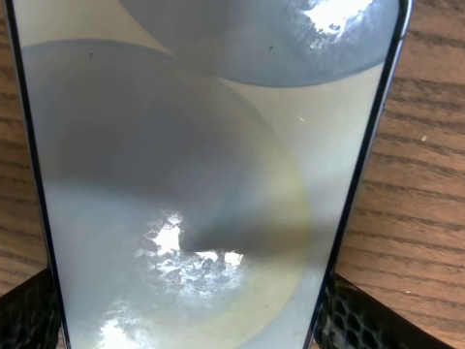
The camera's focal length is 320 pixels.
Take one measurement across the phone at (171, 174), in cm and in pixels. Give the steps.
Real size: about 8.0 cm
Edges: (34, 174), (360, 174)
Size in the image = 360 - 34 = 326 px
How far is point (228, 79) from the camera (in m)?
0.067
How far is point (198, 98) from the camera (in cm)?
6.8
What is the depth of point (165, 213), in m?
0.079
